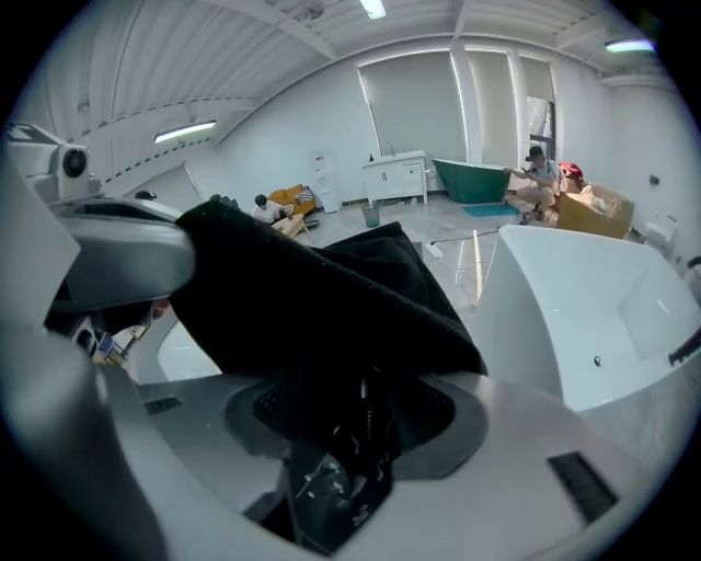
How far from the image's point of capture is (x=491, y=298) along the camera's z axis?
0.65 metres

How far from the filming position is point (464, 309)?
3.151 feet

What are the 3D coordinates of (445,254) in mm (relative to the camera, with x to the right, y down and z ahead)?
(899, -203, 1426)

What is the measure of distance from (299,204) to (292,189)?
0.50 metres

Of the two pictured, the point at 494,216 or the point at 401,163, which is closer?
the point at 494,216

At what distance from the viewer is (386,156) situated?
2.68m

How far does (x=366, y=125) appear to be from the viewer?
235.6 centimetres

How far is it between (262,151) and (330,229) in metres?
2.77

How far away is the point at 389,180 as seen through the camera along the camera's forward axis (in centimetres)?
248.3

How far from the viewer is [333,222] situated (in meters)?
2.87

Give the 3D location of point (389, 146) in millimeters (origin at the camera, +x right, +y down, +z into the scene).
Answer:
(725, -2405, 2541)

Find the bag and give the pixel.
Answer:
[318, 296]

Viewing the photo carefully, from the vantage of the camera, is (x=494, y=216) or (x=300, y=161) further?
(x=300, y=161)

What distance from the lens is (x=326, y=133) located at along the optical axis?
101.87 inches

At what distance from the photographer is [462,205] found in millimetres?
2188

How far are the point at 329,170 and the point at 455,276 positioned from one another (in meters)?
3.04

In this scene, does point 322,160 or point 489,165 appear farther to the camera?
point 322,160

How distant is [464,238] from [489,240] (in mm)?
260
